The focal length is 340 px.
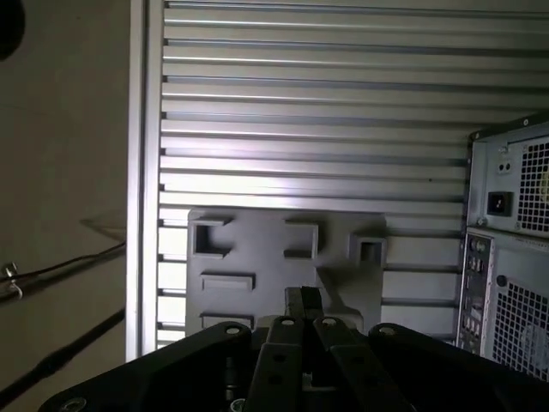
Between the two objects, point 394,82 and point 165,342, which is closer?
point 394,82

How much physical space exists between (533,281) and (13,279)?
0.611 m

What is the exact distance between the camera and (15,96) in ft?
3.774

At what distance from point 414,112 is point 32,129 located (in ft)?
4.195

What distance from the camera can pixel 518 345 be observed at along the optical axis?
0.911 ft

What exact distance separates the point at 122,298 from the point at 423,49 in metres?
1.181

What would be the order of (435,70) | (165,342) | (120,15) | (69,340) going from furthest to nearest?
(69,340) → (120,15) → (165,342) → (435,70)

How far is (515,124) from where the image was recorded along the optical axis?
29.2 centimetres

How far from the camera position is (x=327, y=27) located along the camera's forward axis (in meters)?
0.359

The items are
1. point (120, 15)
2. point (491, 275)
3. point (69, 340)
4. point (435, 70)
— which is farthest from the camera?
point (69, 340)

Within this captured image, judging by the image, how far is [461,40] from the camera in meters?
0.356

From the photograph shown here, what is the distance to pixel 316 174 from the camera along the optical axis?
372mm

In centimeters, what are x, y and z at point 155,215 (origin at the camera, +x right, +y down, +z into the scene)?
(-13.4, 0.7, 38.0)

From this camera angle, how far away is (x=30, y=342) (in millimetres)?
1201

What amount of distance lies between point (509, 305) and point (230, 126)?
0.318 metres

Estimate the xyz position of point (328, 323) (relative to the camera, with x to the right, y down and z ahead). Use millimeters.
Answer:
(19, 41, 123)

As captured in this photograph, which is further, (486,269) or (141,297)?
(141,297)

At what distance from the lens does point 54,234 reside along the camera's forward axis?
1175mm

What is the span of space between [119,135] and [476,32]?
42.66 inches

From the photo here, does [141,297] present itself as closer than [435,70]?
No

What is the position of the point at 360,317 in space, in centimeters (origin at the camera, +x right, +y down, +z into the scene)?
(6.2, 7.8, 24.6)

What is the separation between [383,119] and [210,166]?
0.195 meters

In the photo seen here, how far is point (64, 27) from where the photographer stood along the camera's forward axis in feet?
3.694
